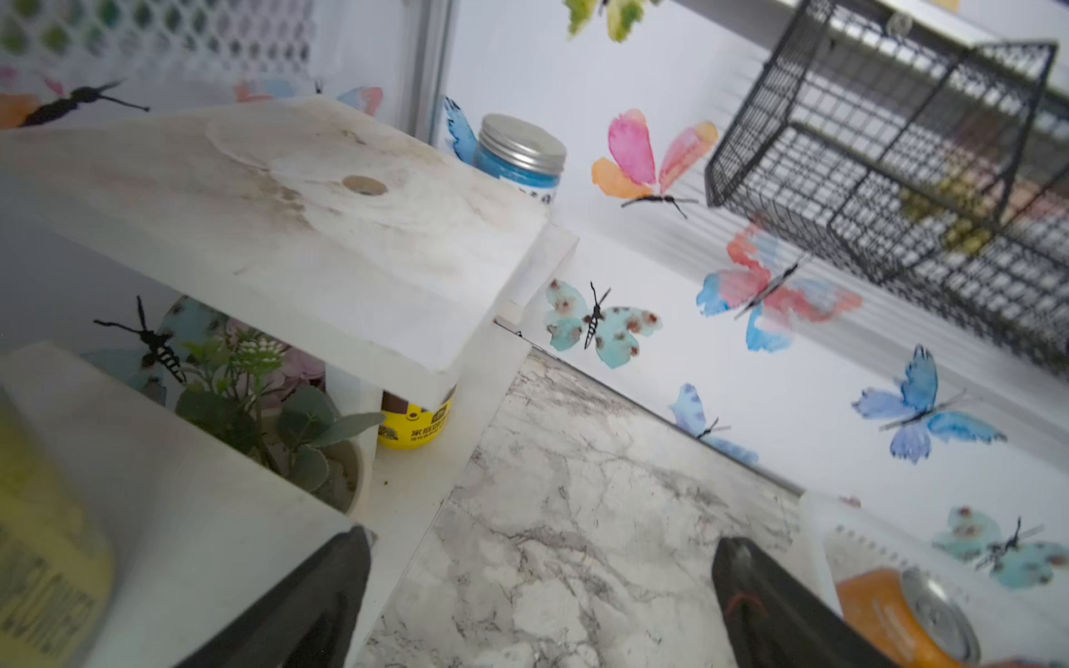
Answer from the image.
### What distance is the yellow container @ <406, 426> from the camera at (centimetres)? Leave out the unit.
29.1

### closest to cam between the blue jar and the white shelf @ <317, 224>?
white shelf

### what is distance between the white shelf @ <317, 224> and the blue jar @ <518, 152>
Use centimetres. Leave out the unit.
14.9

